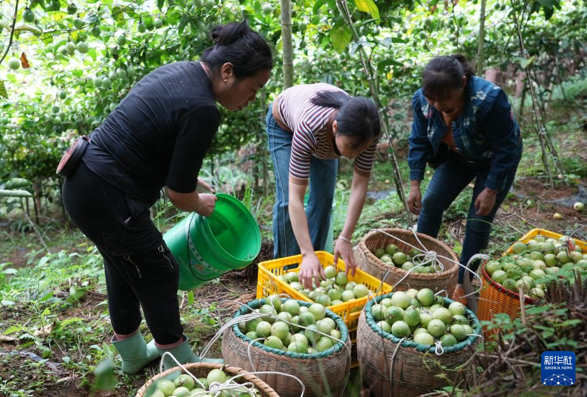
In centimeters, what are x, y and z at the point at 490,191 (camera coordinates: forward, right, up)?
(250, 108, 4)

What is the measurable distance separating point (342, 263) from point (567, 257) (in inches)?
48.0

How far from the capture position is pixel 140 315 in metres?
2.12

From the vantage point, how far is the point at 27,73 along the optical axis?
4.54 metres

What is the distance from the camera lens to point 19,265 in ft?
15.5

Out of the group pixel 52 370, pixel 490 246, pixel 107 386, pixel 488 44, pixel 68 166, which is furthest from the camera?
pixel 488 44

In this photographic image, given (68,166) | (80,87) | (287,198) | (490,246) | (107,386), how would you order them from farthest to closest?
(80,87) > (490,246) > (287,198) > (68,166) > (107,386)

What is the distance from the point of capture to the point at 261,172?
527 cm

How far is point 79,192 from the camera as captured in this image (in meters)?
1.66

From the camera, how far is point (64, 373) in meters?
2.15

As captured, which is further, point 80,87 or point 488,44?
point 488,44

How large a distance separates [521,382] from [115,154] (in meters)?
1.46

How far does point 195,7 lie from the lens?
3.31m

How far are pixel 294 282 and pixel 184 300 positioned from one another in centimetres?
90

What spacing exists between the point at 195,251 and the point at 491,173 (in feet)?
5.28

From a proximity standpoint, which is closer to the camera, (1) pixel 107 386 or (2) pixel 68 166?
(1) pixel 107 386

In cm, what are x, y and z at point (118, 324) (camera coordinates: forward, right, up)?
(205, -79, -57)

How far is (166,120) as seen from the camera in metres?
1.62

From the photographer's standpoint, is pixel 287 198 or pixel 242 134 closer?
pixel 287 198

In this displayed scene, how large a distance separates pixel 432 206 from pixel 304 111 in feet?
3.67

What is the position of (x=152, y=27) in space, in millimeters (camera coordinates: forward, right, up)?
(3430, -1064, 1285)

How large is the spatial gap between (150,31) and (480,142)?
2.58 meters

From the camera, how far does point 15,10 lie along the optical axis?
1697 millimetres
